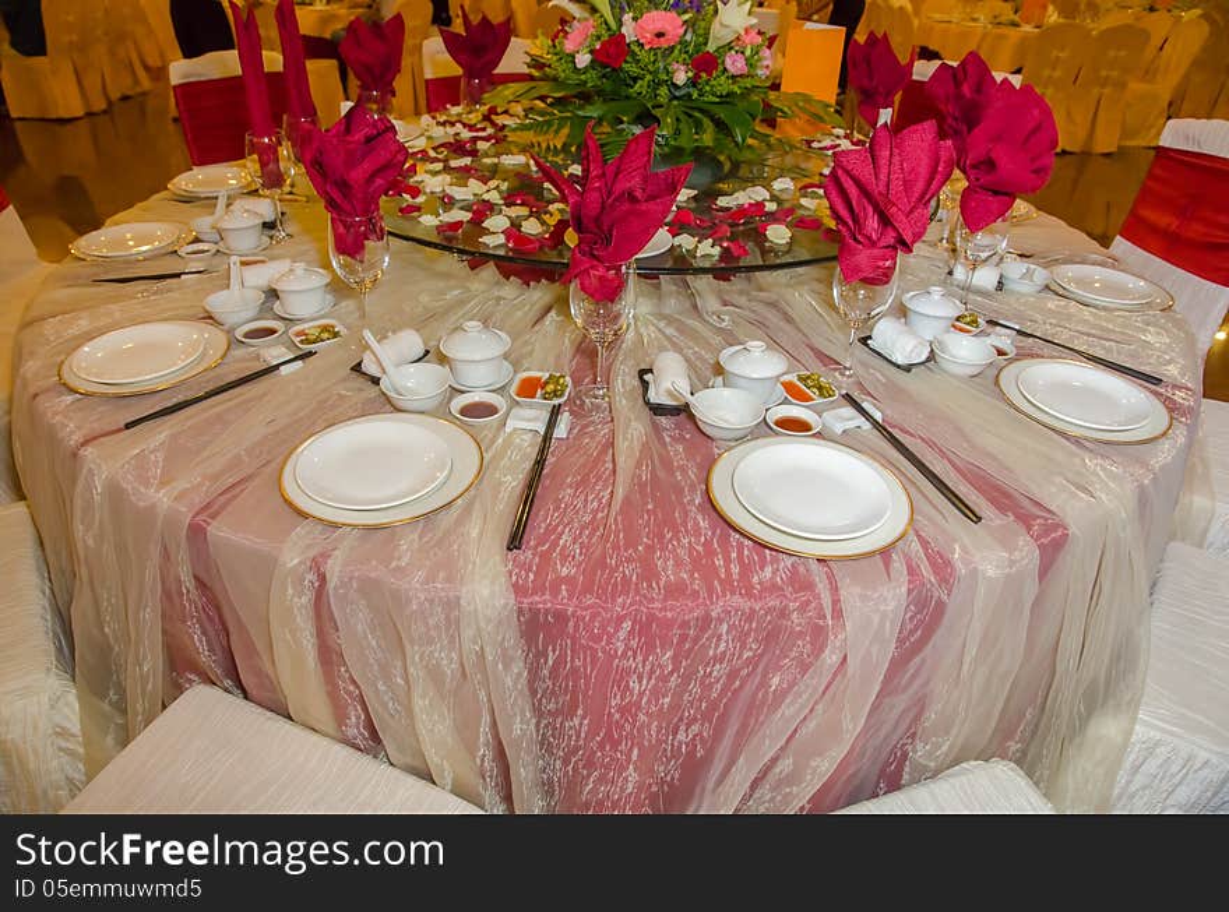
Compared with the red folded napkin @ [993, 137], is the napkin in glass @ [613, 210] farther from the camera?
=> Nope
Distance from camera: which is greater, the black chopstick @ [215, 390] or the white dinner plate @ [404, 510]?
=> black chopstick
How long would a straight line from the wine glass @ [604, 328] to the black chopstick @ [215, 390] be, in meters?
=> 0.54
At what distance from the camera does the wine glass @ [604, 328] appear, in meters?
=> 1.31
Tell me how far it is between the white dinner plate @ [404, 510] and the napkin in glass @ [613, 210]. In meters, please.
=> 0.44
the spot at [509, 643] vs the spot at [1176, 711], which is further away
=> spot at [1176, 711]
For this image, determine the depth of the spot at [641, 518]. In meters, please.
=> 1.16
